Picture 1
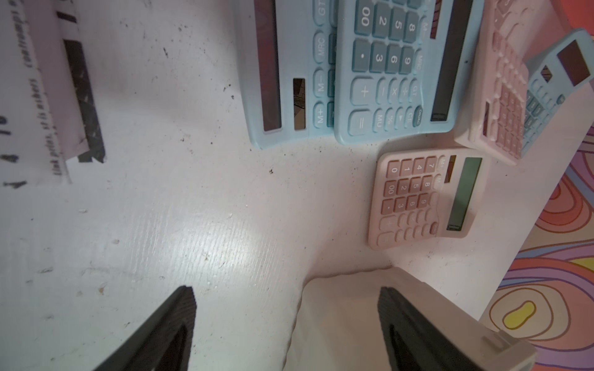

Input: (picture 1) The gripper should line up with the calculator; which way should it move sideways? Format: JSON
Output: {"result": "right"}
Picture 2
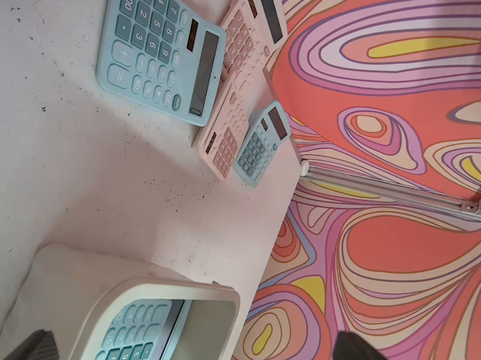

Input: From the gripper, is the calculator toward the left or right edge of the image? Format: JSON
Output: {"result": "left"}
